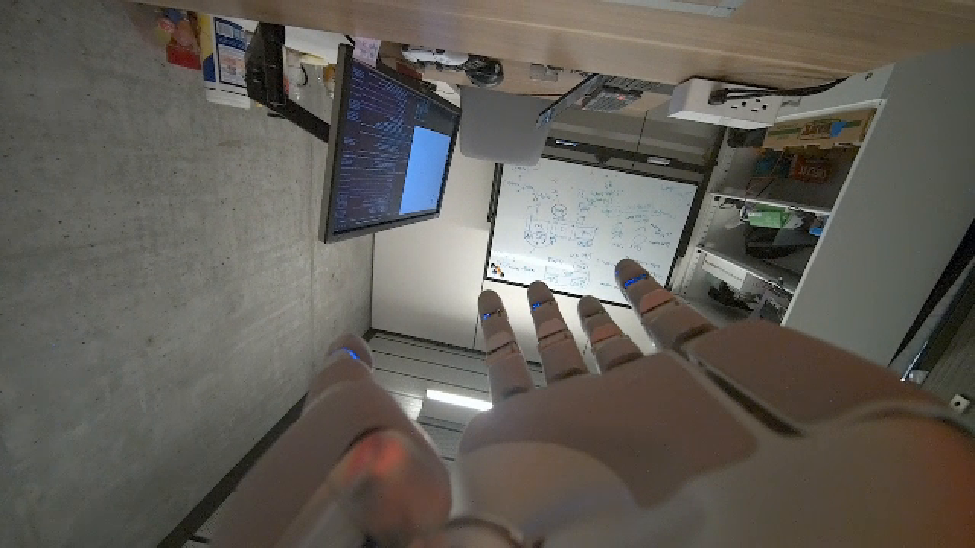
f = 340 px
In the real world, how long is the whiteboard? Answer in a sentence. It's about 1.14 m long.
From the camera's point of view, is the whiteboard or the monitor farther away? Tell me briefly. Looks like the whiteboard.
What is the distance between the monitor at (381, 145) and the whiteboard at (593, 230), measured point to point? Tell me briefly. Roughly 1.58 m.
